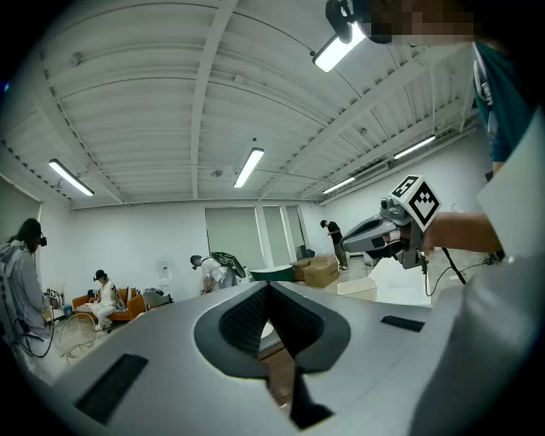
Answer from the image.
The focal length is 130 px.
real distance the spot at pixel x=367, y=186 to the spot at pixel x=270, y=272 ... 4.6m
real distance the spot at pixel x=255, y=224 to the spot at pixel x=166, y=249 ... 2.7m
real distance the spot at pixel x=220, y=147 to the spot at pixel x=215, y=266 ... 2.1m
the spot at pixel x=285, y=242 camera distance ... 4.6m
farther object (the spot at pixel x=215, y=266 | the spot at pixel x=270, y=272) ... the spot at pixel x=270, y=272
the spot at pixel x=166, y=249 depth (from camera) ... 2.6m
